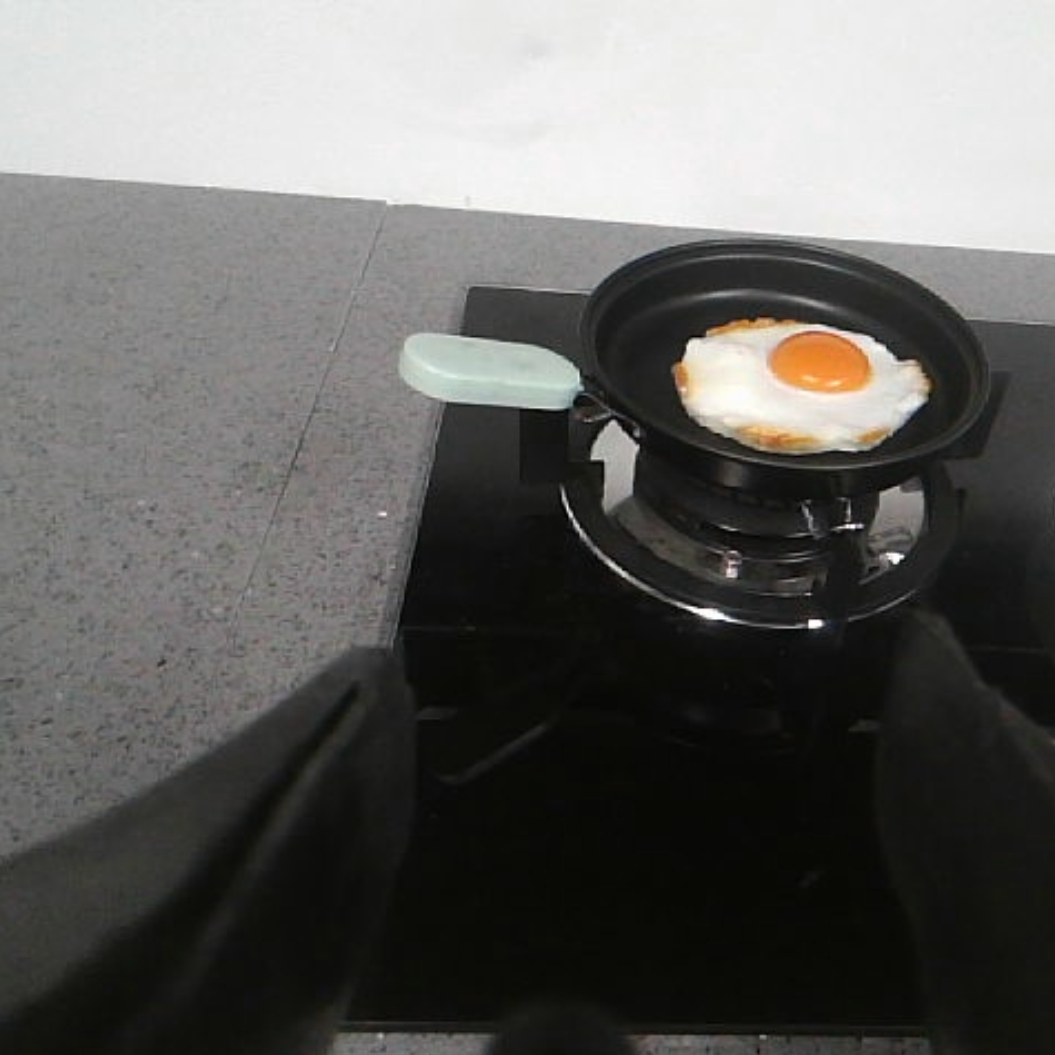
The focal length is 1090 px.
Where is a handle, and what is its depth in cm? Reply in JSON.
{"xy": [451, 367], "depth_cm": 35.0}
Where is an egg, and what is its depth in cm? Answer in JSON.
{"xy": [767, 383], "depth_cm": 43.2}
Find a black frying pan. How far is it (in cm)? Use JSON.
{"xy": [674, 294], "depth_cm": 48.4}
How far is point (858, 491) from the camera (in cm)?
39.2
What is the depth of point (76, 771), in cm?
35.6
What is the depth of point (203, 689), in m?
0.385
